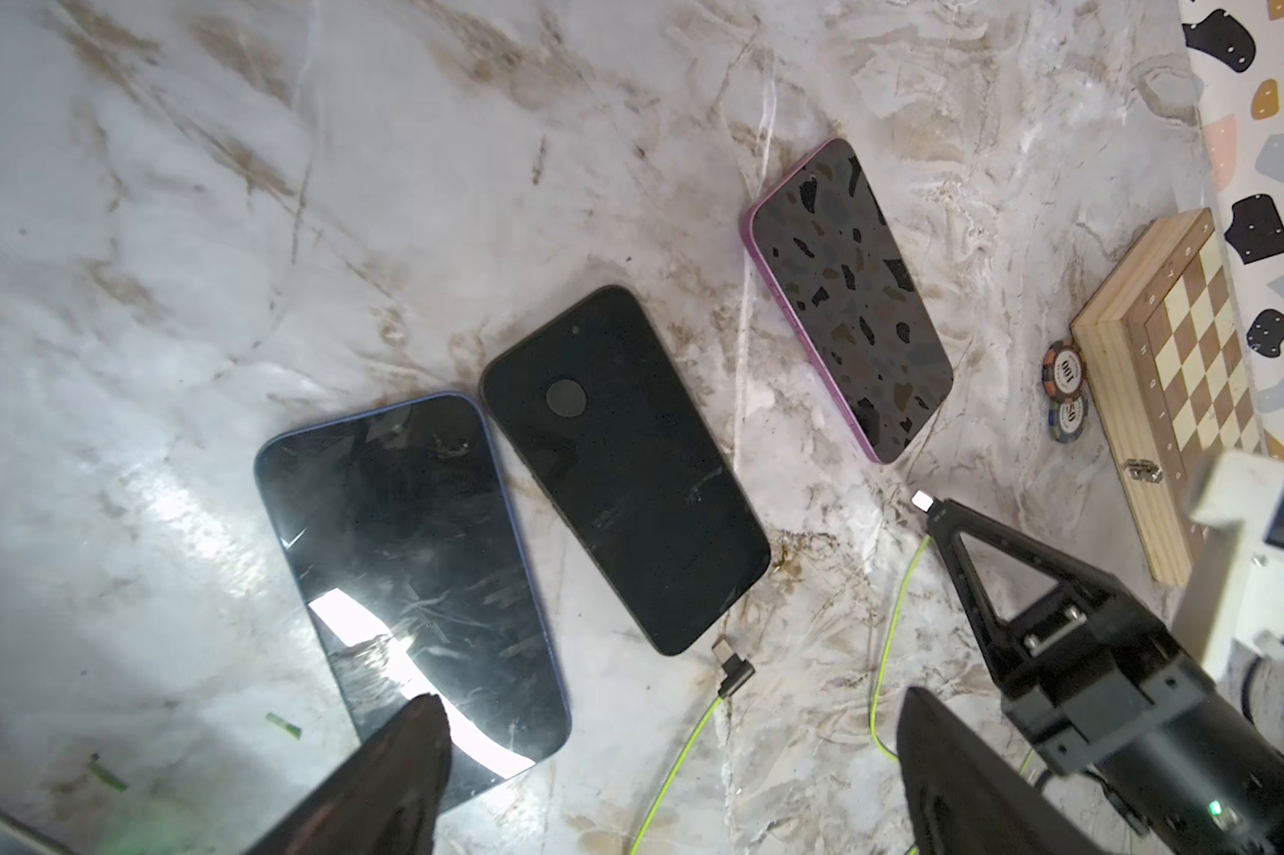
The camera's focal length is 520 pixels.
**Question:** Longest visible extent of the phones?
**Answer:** Roughly 14.4 cm.

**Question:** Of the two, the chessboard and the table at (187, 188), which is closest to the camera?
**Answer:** The table is closest.

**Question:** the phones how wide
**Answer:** 7.0 cm

